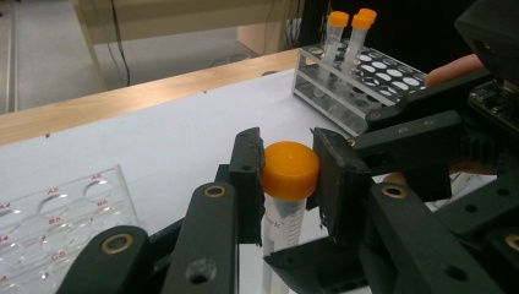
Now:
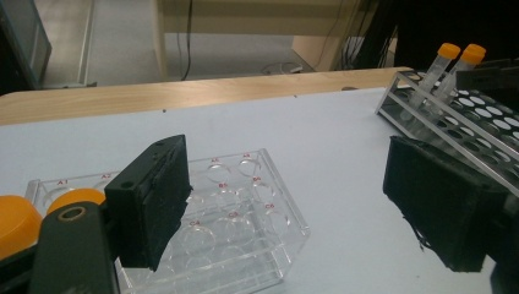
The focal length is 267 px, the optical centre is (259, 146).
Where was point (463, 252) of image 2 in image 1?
on the gripper
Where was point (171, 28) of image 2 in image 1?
[100, 39]
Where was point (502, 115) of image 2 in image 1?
[401, 76]
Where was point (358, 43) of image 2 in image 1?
[298, 24]
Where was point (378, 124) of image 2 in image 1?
[294, 105]
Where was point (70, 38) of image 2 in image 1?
out of view
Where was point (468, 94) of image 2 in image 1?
[370, 60]
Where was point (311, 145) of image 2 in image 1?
[218, 142]
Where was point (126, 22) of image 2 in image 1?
[56, 40]
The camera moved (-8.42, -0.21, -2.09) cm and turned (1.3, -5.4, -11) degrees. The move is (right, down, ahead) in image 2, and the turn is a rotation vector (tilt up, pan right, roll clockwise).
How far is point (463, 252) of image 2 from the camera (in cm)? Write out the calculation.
Match in image 1: it moves with the camera, so can't triangulate
Estimated depth ≈ 7.0 cm
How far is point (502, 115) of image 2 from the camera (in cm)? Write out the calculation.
Match in image 1: (401, 76)
Lens distortion: small
Corrected for the turn = (401, 76) rotated by (-1.3, 5.4, 11) degrees = (445, 111)
Disparity in x = 445 − 502 = -57 px
Pixels from centre = 445 − 259 = 186 px
Depth = (focal length × move right − pixels from centre × move ahead) ÷ disparity = (267 × (-8.42) − 186 × (-2.09)) ÷ (-57) = (-2248.14 − (-388.74)) ÷ (-57) = -1859.4 ÷ (-57) = 32.6 cm
